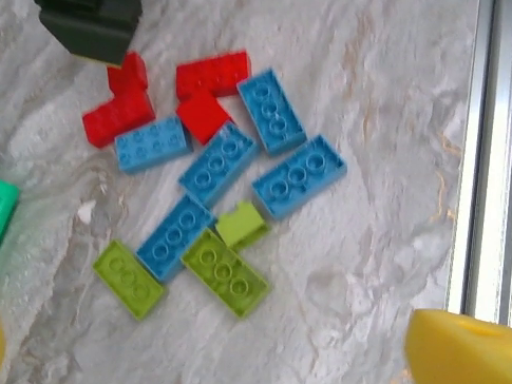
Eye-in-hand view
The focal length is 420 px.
Would a small move of the gripper to the camera's left take it farther from the blue block at 315,166?
=> Yes
If the robot finishes with the blue brick at 230,151 and moves on to the blue block at 315,166, is its sideways motion in the image to the left or right?
=> Right
